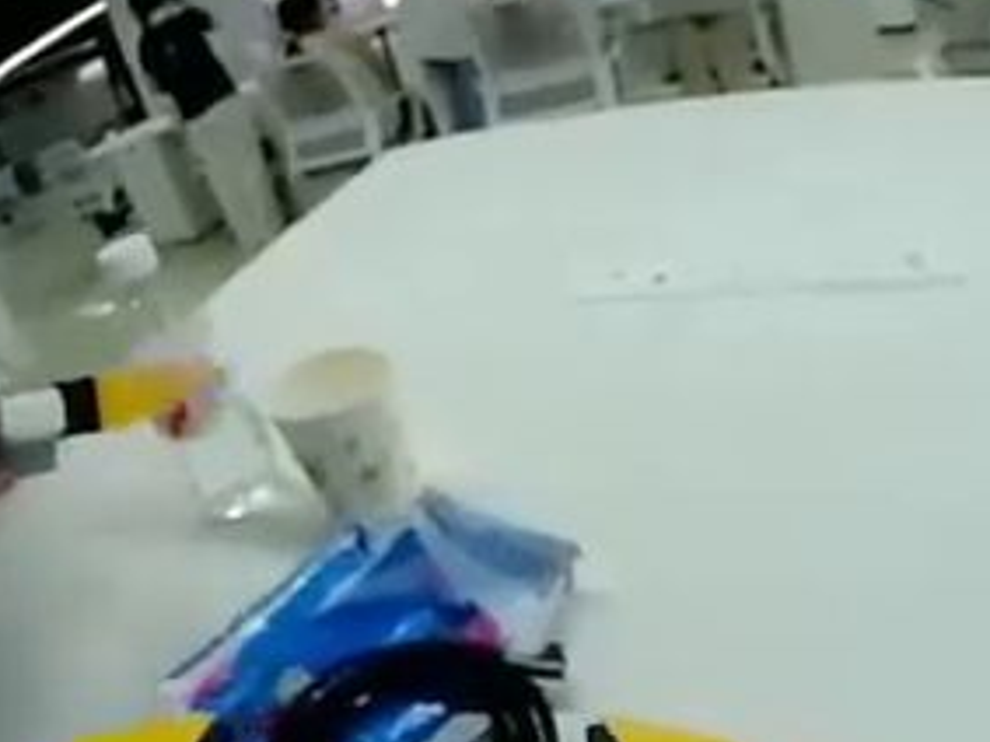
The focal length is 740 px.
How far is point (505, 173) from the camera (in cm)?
89.5
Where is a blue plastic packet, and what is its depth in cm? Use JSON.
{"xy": [449, 572], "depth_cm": 30.6}
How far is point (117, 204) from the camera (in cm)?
433.0
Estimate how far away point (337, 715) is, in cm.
26.7
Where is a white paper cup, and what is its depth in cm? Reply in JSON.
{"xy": [334, 411], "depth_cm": 35.7}
